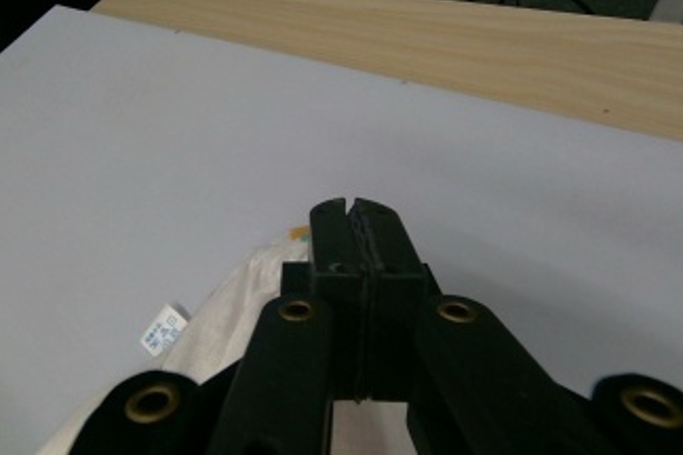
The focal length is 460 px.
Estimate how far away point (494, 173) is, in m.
0.197
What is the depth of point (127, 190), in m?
0.269
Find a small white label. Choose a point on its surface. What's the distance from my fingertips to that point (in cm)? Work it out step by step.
Where the fingertips would meet: at (339, 228), depth ~ 11.2 cm
Small white label: at (163, 333), depth ~ 20.2 cm
Forward = object depth - fingertip depth = 20.2 - 11.2 = 9.0 cm
Right of the fingertips ~ -7.0 cm
Down from the fingertips ~ 5.2 cm
Total distance = sqrt(forward**2 + right**2 + down**2) = sqrt(9.0**2 + (-7.0)**2 + 5.2**2) = 12.5 cm
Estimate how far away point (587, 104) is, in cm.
22.9
